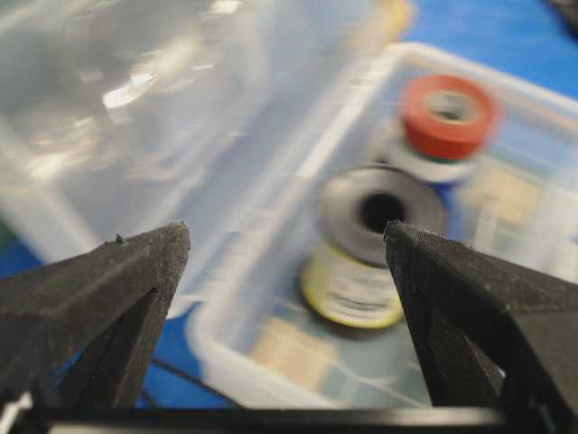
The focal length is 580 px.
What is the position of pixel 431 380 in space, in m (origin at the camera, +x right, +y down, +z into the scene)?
(0.034, 0.037, 0.129)

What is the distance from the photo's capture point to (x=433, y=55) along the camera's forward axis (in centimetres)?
50.0

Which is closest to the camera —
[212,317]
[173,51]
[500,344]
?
[500,344]

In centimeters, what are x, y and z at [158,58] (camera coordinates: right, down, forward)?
(-9.1, -11.7, 43.5)

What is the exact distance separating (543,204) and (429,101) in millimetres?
146

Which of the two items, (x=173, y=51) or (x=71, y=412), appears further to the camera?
(x=173, y=51)

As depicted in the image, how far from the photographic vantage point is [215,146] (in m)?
0.474

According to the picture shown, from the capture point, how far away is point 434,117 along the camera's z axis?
430 mm

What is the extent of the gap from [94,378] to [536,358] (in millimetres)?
90

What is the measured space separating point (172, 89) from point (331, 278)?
0.197 metres

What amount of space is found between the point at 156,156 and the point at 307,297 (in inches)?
6.13

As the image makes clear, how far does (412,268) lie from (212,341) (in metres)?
0.194

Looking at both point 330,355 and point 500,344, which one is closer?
point 500,344

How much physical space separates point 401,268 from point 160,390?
276 mm

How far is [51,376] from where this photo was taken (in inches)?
3.57

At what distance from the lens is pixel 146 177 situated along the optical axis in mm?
431

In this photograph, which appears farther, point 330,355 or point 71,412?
point 330,355

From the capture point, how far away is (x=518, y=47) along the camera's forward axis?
2.100ft

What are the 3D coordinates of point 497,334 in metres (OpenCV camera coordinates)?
(0.036, 0.020, 0.093)

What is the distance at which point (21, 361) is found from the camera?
3.52 inches

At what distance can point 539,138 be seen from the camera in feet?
1.705

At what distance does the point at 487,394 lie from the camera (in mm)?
121

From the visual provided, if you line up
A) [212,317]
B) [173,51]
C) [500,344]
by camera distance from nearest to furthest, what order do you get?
[500,344]
[212,317]
[173,51]
